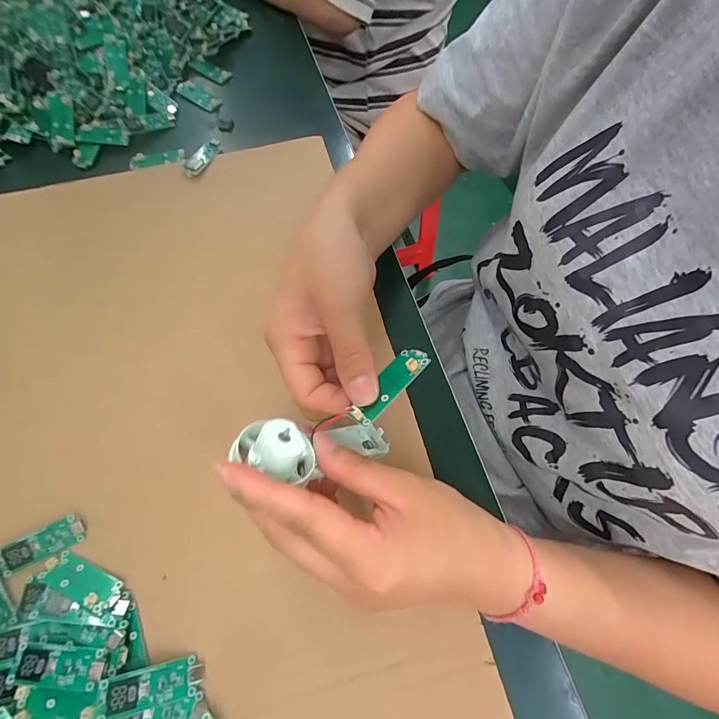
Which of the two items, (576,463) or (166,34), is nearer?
(576,463)

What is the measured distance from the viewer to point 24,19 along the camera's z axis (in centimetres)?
36.4

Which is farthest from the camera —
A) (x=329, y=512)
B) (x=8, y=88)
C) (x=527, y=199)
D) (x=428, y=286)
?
(x=428, y=286)

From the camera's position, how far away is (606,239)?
0.194 meters

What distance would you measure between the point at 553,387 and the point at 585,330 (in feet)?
0.179

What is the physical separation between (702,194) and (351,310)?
155 millimetres

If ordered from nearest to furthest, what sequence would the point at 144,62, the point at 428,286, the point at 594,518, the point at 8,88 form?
the point at 594,518 → the point at 8,88 → the point at 144,62 → the point at 428,286

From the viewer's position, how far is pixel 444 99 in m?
0.285

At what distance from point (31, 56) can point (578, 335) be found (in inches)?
21.25

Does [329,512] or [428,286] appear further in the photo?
[428,286]

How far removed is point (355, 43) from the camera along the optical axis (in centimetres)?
57.3

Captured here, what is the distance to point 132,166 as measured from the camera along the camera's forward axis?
0.366 m

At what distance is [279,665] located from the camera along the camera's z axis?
232 mm

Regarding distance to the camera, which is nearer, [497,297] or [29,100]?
[497,297]

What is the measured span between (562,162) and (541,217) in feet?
0.098

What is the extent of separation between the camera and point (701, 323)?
0.158 metres

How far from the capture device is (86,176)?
36.2 cm

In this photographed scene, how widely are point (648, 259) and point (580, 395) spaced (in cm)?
8.4

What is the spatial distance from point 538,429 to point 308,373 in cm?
17.8

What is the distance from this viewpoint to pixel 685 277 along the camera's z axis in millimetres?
166

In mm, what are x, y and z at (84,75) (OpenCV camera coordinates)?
(-270, -279, 375)

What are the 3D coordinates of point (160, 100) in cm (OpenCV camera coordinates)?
(-20.6, -26.9, 39.7)

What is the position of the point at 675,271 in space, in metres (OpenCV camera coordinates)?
(0.140, -0.039, 0.170)
